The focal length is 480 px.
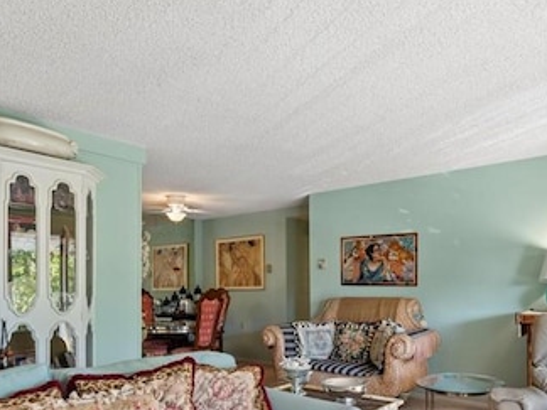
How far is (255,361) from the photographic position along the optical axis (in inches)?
279

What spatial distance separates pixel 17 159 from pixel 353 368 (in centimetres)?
321

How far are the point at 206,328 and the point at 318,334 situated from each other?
1463 mm

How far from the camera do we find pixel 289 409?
85.3 inches

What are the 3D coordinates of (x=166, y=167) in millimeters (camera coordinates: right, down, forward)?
(-1005, -340, 4632)

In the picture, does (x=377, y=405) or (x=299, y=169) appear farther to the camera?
(x=299, y=169)

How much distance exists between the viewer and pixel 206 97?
2.87 m

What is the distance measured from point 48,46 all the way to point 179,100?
82 centimetres

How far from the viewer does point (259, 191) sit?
5.85 meters

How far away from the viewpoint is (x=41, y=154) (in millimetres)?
2969

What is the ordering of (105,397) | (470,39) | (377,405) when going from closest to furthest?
(105,397) → (470,39) → (377,405)

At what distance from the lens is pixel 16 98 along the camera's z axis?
114 inches

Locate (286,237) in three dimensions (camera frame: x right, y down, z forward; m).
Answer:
(0.20, 0.49, 7.12)

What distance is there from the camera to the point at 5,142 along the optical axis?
2.80 metres

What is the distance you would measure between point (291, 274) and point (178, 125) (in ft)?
13.5

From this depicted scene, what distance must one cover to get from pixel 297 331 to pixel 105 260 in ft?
7.02

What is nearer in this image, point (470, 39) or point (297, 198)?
point (470, 39)

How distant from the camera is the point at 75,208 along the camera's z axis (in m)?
3.12

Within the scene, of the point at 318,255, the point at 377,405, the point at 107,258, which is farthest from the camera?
the point at 318,255

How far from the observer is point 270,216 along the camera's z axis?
7343mm

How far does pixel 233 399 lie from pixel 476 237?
11.2 feet

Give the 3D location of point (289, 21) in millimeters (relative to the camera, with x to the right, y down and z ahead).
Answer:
(69, -742, 2002)

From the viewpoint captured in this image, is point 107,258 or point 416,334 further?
point 416,334
